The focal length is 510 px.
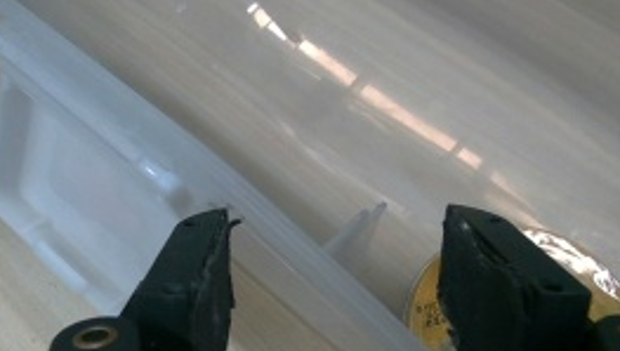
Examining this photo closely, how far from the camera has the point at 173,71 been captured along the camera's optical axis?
22.6 centimetres

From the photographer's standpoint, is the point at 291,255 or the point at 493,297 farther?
the point at 291,255

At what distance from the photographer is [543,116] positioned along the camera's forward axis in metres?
0.212

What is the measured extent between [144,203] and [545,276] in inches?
5.84

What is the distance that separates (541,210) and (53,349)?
180mm

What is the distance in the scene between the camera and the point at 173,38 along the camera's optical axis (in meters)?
0.233

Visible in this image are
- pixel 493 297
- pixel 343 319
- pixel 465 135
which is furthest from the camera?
pixel 465 135

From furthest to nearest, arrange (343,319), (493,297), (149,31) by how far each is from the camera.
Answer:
(149,31), (343,319), (493,297)

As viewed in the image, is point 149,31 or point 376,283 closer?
point 376,283

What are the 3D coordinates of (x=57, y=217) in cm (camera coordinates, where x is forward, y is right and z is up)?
(20.0, -10.1, -1.7)

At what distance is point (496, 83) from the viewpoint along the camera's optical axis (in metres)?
0.219

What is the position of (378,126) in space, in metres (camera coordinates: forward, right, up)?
(0.213, 0.028, 0.020)

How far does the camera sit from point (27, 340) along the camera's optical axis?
18.2 cm

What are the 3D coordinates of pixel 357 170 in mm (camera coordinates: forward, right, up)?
(205, 19, 2)

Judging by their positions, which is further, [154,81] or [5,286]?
[154,81]

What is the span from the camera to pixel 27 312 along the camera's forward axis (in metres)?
0.186

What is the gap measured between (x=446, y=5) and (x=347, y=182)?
9.6 centimetres

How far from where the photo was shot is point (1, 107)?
0.216 metres

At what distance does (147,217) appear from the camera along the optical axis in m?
0.187

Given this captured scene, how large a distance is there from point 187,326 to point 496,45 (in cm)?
19.9

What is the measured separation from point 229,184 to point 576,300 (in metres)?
0.148

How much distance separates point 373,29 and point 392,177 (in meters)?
0.071

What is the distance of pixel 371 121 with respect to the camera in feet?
0.701
